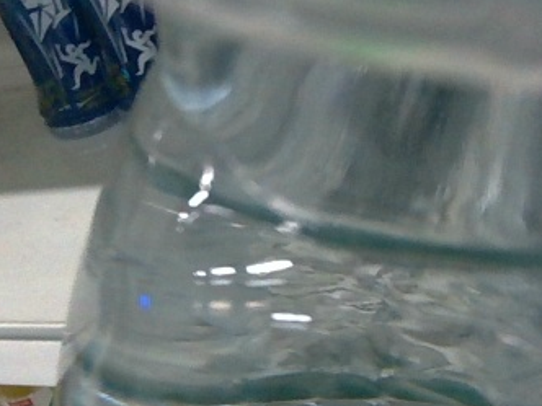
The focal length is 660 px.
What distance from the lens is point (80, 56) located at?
512 mm

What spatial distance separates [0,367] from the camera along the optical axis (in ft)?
1.204

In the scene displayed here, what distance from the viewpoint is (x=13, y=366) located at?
0.364 metres

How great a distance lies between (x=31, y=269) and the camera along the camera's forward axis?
402mm
